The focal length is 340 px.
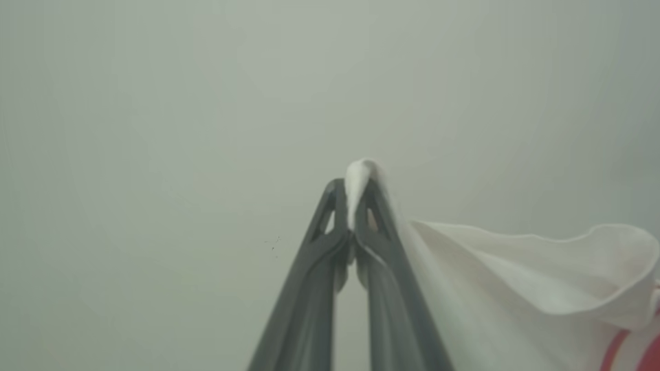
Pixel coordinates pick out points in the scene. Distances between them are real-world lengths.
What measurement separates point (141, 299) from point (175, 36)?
37.4cm

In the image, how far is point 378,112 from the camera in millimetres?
494

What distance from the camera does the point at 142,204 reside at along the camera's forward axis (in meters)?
0.499

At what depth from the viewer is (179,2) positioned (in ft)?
1.639

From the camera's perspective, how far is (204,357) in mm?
501

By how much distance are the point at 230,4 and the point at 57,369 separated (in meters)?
0.562

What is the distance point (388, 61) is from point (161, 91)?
1.085 feet

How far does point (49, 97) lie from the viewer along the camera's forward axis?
503mm

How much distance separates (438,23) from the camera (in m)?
0.493

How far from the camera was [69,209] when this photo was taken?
499 mm

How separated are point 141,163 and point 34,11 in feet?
0.936

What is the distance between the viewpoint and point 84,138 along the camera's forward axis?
500mm

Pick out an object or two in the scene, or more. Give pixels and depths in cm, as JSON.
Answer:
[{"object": "pale wall", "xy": [135, 63], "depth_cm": 49.8}]

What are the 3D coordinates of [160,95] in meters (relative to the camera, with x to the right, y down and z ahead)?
(-0.239, -0.129, 0.497)

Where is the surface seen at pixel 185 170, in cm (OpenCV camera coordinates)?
(-20.2, -2.3, 49.9)
